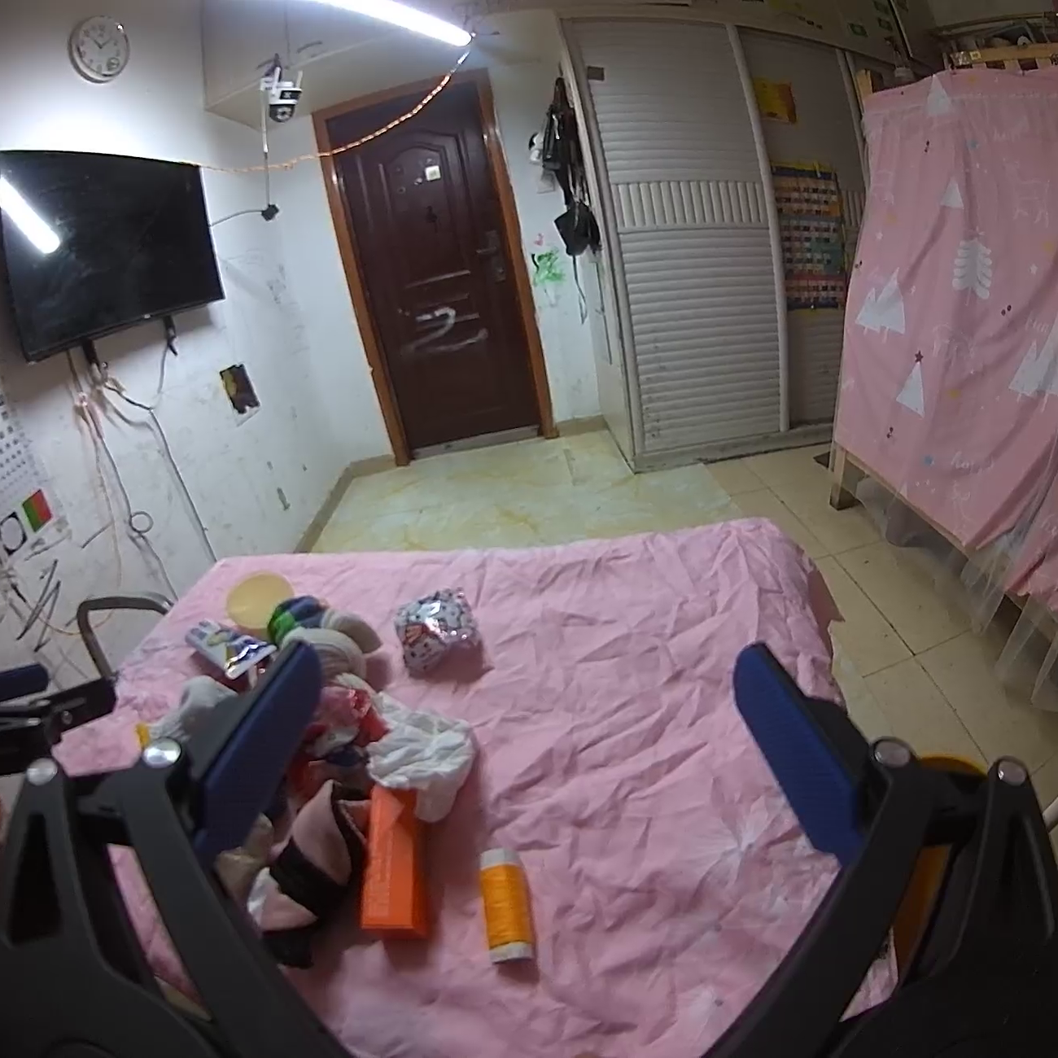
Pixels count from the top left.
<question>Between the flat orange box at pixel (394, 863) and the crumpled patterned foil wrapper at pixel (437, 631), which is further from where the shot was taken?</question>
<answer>The farther one is the crumpled patterned foil wrapper.</answer>
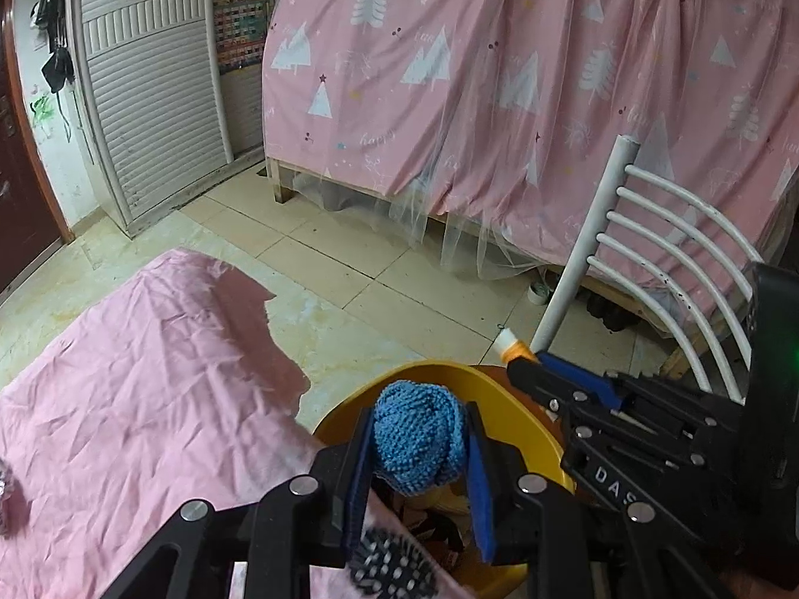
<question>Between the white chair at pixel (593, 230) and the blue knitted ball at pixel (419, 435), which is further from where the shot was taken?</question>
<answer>The farther one is the white chair.</answer>
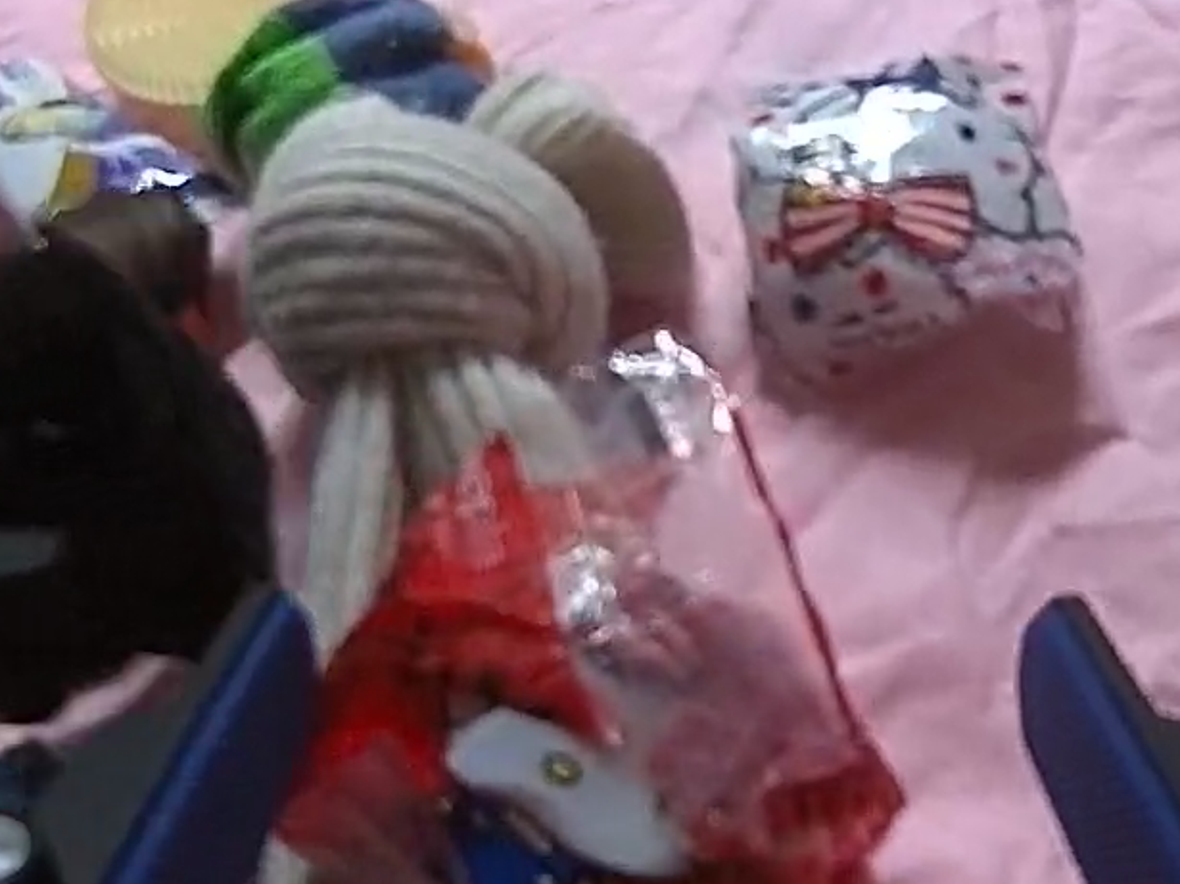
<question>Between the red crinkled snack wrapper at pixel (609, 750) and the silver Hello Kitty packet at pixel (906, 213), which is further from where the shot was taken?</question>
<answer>The farther one is the silver Hello Kitty packet.</answer>
